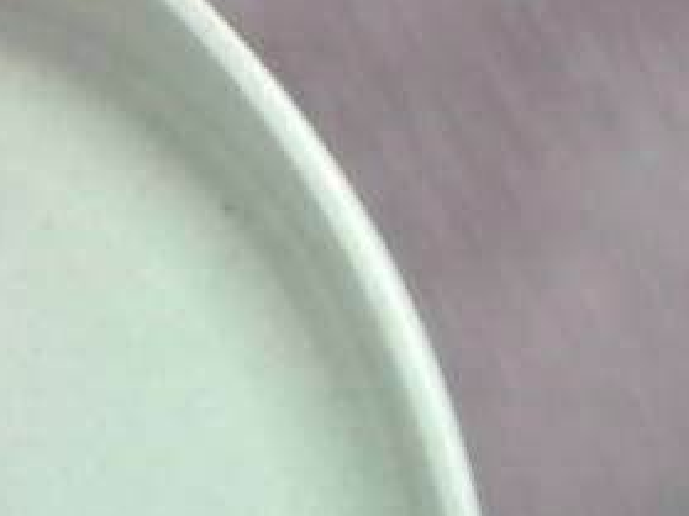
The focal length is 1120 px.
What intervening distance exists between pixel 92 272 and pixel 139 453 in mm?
26

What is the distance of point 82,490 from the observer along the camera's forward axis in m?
0.17

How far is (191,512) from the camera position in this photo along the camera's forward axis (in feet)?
0.53

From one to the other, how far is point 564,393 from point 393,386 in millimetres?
383

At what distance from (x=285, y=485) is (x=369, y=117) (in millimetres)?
563

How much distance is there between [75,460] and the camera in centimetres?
16.9

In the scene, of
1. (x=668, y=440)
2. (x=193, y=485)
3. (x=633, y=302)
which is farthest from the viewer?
(x=633, y=302)

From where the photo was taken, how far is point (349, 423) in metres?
0.15

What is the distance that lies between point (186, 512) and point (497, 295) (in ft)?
1.35

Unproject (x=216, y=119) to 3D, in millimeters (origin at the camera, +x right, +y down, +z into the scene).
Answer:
(-15, -17, 143)

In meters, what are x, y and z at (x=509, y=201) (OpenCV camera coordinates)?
(0.089, -0.031, 0.606)

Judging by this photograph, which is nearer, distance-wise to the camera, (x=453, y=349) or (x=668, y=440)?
(x=668, y=440)

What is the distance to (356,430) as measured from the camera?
145mm

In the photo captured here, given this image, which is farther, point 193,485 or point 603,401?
point 603,401

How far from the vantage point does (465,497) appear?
0.392 ft

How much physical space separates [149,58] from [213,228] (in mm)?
23

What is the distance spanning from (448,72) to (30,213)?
0.56 meters

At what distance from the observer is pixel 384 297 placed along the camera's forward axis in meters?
0.12

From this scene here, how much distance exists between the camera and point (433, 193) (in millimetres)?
632

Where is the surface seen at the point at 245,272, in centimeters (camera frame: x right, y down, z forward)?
(-1.3, 0.2, 15.2)

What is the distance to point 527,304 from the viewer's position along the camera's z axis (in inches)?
21.50

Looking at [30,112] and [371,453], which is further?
[30,112]

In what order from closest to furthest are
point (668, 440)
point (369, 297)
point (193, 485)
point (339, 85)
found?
point (369, 297), point (193, 485), point (668, 440), point (339, 85)
